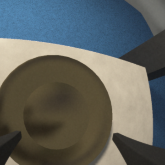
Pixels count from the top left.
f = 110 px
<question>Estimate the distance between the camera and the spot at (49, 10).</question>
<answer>about 1.400 m</answer>
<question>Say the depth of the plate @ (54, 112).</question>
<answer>about 0.176 m</answer>
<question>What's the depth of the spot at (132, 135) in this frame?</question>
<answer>about 0.262 m</answer>
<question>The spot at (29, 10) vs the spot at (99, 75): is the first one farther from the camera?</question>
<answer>yes</answer>
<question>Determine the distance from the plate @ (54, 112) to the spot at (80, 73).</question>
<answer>about 0.089 m</answer>
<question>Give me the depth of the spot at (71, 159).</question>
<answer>about 0.157 m</answer>
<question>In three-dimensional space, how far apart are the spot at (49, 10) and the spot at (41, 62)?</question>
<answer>about 1.731 m</answer>
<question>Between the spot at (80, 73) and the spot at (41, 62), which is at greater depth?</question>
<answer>the spot at (80, 73)</answer>
